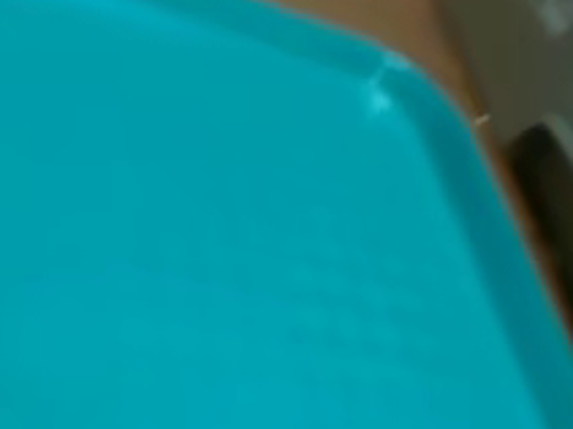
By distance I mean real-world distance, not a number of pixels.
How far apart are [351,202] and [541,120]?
0.147 meters

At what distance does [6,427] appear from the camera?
0.224m

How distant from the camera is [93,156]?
12.22 inches

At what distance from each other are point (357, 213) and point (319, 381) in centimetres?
9.7

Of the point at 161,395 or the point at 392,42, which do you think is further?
the point at 392,42

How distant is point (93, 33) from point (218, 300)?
13.1 cm

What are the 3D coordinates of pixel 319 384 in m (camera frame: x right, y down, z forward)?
(0.009, 0.056, 0.302)

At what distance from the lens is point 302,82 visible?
422 mm

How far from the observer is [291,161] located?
0.377m

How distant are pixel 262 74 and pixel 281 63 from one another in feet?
0.059

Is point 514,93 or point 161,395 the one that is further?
point 514,93

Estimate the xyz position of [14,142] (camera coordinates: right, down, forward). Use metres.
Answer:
(-0.093, -0.025, 0.292)

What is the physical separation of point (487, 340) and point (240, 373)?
0.127 meters

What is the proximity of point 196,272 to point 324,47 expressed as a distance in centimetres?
17.8

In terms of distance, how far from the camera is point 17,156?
289mm

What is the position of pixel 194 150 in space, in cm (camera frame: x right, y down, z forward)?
(-3.7, -2.5, 34.5)

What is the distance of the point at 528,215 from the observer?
18.35 inches

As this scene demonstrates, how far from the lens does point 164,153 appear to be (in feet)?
1.094

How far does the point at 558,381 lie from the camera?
14.40 inches

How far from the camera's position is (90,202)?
0.294 m
